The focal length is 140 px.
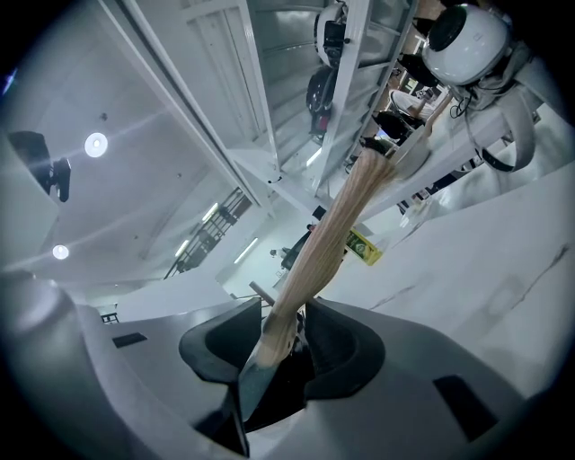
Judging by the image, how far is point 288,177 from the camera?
4.329ft

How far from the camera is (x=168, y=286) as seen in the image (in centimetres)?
190.2

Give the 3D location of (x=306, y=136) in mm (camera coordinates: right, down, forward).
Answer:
(208, -988, 1261)

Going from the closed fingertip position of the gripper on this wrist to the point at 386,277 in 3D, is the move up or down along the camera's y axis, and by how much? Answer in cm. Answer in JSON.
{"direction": "down", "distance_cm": 4.7}

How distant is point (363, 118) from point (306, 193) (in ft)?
2.67

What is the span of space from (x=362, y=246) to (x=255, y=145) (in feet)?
5.53

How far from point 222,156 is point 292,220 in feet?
11.20

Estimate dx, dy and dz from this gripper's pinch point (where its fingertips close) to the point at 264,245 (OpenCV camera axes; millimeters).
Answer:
(-821, 544, 4807)

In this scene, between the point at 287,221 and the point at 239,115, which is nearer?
the point at 239,115

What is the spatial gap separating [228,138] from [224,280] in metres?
4.80

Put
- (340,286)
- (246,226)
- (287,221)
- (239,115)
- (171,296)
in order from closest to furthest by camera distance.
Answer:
1. (340,286)
2. (239,115)
3. (171,296)
4. (246,226)
5. (287,221)

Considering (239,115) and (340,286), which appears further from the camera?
(239,115)

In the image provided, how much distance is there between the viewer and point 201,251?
4.15 metres

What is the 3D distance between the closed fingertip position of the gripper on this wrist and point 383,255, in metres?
0.33

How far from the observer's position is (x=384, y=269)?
26.5 centimetres

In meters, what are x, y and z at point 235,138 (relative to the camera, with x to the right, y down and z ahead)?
(-0.669, -1.185, 1.516)

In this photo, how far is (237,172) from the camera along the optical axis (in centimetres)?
231.7

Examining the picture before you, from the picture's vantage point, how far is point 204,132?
1.34 metres

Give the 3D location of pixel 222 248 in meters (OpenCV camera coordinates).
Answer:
(-2.084, 0.609, 4.101)

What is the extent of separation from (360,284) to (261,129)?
2651 millimetres

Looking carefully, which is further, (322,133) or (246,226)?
(246,226)

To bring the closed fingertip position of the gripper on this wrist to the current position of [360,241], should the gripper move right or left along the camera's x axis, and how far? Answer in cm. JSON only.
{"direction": "right", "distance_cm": 19.9}

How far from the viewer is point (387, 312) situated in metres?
0.17

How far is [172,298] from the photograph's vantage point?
5.908 ft

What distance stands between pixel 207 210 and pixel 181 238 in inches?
64.35

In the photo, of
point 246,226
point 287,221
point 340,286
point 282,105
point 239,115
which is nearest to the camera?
point 340,286

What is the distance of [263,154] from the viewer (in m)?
1.43
